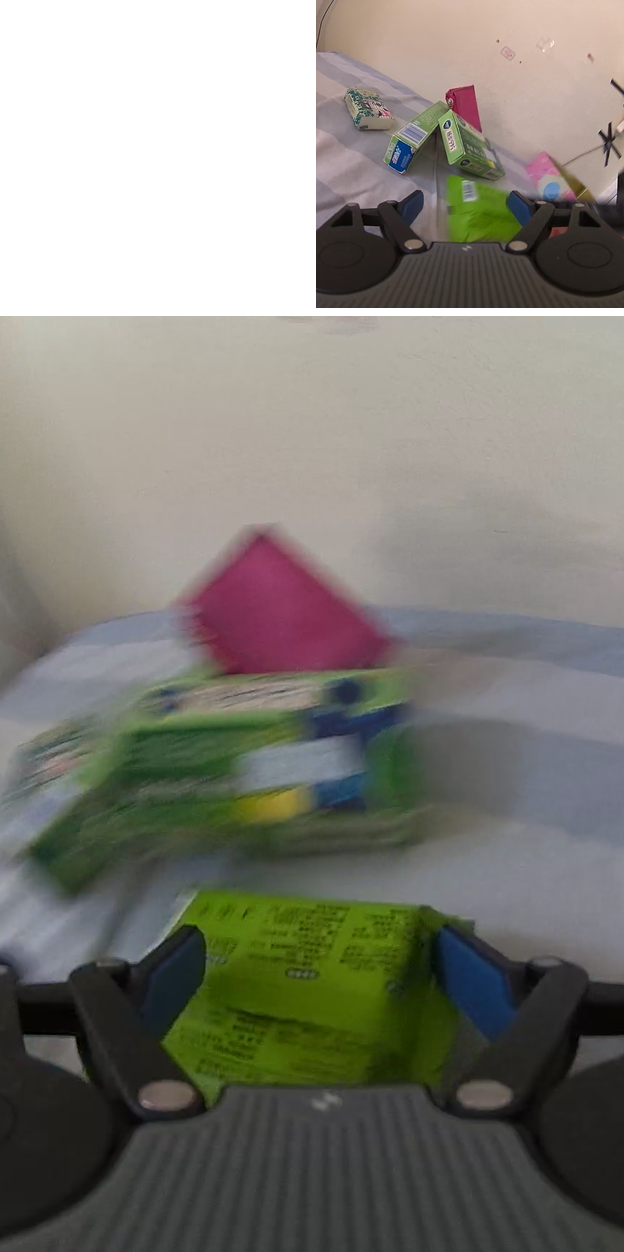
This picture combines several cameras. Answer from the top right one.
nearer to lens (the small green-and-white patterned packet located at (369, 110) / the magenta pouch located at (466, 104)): The small green-and-white patterned packet
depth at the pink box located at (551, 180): 35.7 cm
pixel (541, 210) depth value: 8.7 cm
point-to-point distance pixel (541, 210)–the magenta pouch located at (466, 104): 24.1 cm
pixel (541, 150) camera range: 50.1 cm
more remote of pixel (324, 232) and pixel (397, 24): Pixel (397, 24)
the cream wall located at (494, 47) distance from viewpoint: 35.5 cm
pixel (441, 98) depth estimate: 41.7 cm
